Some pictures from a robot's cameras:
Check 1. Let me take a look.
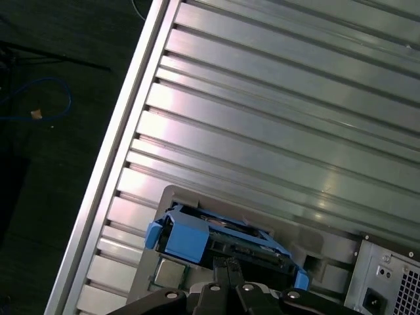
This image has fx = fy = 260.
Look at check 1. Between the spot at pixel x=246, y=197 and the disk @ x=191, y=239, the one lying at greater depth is the spot at pixel x=246, y=197.
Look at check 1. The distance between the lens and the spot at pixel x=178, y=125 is 345 mm.
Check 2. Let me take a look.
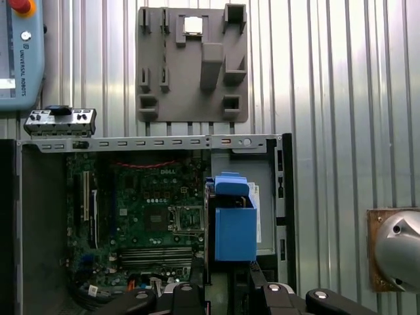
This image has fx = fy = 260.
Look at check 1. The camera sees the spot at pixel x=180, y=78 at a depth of 349 mm.
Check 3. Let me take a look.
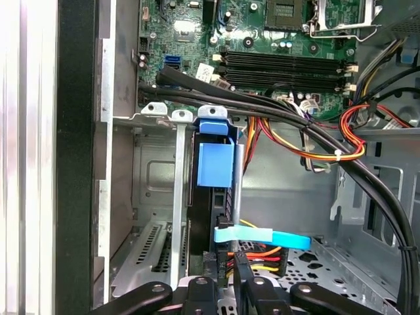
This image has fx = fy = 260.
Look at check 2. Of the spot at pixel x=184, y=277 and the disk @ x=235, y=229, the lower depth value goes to the disk @ x=235, y=229.
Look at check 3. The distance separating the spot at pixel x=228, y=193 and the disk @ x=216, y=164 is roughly 22 mm.
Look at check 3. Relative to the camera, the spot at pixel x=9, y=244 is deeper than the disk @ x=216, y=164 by 156 mm.
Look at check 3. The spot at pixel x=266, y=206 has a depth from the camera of 323 mm.
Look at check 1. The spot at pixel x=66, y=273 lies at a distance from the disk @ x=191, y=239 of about 245 mm.
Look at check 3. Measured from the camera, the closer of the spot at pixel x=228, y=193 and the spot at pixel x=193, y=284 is the spot at pixel x=193, y=284.
